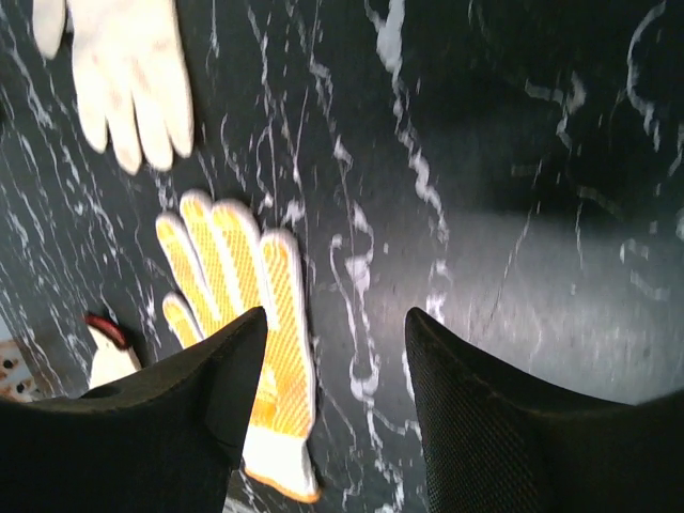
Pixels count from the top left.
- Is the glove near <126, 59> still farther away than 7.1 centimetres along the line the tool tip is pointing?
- Yes.
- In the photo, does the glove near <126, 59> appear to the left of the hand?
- Yes.
